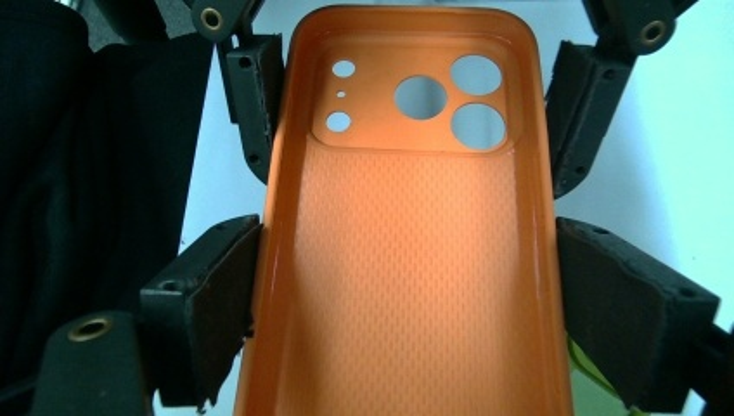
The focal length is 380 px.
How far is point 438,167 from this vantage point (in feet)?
0.314

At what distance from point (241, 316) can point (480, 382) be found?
2.08 inches

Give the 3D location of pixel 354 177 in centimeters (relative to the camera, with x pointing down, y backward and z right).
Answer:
(-0.8, -9.6, -0.3)

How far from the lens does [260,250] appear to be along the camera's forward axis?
0.085 m

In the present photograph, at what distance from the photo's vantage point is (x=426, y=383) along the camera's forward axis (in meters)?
0.081

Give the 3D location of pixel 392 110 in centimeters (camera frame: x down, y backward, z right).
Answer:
(-2.6, -10.0, 0.7)

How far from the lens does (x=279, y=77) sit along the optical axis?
0.096m

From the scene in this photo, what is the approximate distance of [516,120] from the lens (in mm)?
96

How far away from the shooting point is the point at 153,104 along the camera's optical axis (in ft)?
0.972

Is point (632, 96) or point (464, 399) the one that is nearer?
point (464, 399)

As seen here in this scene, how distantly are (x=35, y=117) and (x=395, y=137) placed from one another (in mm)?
262

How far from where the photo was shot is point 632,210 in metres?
0.193

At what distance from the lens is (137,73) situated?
30.7cm

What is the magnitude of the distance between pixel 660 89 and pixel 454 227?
0.674 feet

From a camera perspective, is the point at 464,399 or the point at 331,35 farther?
the point at 331,35

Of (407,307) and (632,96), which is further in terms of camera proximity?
(632,96)

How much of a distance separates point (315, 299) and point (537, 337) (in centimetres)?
5.0

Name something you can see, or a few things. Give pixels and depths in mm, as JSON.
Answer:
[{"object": "case", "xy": [407, 243], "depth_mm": 91}]
